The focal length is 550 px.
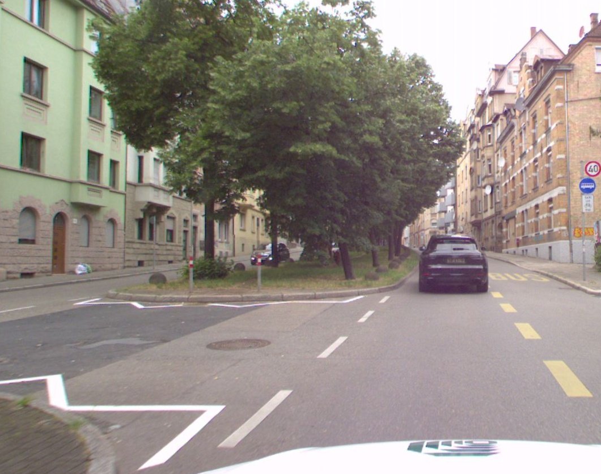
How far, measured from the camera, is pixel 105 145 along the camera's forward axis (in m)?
32.9

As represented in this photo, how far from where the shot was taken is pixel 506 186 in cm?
4851

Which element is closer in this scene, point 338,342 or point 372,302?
point 338,342

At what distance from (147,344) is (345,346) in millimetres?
2913

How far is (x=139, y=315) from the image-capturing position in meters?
12.2

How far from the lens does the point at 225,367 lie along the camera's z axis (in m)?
6.92

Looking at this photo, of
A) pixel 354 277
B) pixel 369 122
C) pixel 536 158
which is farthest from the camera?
pixel 536 158

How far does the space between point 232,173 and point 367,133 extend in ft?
14.1

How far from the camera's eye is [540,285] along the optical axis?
55.8ft

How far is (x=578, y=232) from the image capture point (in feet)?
98.3

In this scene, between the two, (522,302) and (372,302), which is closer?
(522,302)

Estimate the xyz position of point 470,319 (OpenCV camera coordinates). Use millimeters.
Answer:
(3081, 1489, 9567)

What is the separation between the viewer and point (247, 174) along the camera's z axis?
756 inches

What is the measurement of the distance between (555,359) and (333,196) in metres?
11.6

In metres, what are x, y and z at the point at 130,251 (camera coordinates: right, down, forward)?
(-9.19, 0.81, 35.22)

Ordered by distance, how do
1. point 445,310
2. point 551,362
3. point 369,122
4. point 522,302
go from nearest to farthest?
point 551,362 → point 445,310 → point 522,302 → point 369,122

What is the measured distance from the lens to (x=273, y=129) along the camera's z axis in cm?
1733

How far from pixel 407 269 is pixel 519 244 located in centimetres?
2215

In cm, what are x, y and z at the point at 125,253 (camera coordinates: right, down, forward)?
(-931, 91, 3477)

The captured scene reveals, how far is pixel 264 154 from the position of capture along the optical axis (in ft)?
55.3

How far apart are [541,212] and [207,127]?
1010 inches

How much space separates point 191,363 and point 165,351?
92cm

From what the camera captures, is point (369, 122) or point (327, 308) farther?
point (369, 122)
